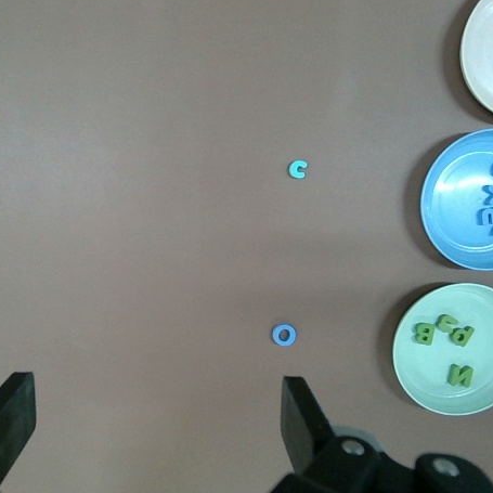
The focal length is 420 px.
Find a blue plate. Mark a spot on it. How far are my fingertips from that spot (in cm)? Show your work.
Where the fingertips would meet: pixel (159, 396), depth ≈ 16.4 cm
Blue plate: pixel (475, 208), depth ≈ 60.4 cm
Forward = object depth − fingertip depth = 60.4 − 16.4 = 44.0 cm
Right of the fingertips ≈ 43.0 cm
Down from the fingertips ≈ -10.4 cm
Straight-line distance = √(forward² + right² + down²) = √(44.0² + 43.0² + (-10.4)²) = 62.4 cm
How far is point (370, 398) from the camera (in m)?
0.635
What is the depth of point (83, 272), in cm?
61.3
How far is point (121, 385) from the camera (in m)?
0.630
